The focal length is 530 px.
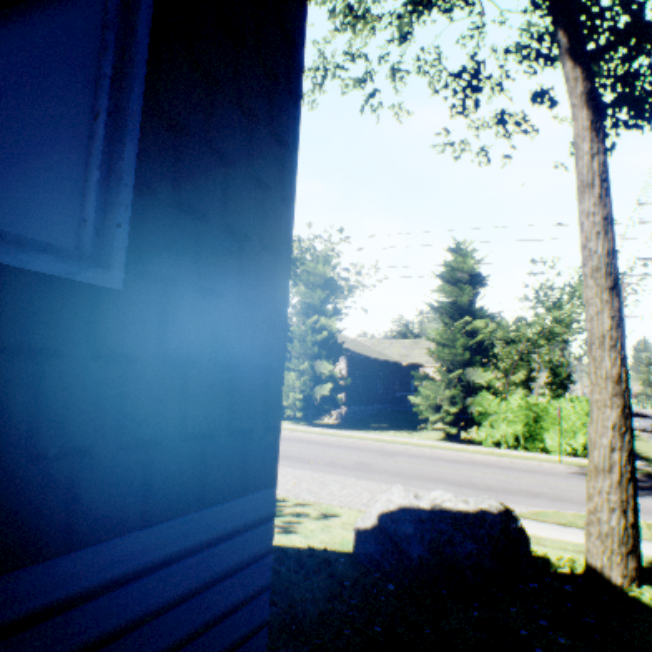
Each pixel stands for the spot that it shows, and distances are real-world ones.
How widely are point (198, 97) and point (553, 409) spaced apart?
87.5 feet

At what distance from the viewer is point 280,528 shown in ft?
35.3

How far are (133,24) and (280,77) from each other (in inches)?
41.9

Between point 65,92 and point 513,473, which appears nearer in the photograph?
point 65,92

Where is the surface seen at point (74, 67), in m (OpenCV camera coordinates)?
(-1.73, -1.77, 3.44)

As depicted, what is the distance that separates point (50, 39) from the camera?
3.58 meters

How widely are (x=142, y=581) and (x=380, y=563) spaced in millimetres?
7877

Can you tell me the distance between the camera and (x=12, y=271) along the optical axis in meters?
1.35

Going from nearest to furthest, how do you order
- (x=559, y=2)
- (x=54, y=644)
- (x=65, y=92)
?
1. (x=54, y=644)
2. (x=65, y=92)
3. (x=559, y=2)

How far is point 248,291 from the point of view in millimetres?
2447

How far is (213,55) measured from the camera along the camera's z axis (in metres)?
2.15

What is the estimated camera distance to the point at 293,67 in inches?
111

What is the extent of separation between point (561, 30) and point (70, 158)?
988 cm

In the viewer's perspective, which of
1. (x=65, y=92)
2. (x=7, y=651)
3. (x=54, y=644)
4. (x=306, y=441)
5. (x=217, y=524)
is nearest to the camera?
(x=7, y=651)

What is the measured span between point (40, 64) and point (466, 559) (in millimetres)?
8409

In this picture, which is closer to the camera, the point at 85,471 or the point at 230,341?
the point at 85,471

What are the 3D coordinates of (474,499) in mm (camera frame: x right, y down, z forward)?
(2551, 3012, 9674)

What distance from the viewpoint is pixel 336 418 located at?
1395 inches

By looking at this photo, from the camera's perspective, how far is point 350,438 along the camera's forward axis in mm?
26386

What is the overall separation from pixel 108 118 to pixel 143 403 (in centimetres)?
97

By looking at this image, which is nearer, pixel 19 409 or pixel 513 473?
pixel 19 409

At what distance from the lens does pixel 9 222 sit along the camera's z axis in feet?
11.6

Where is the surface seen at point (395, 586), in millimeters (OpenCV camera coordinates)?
(983, 3840, 8183)
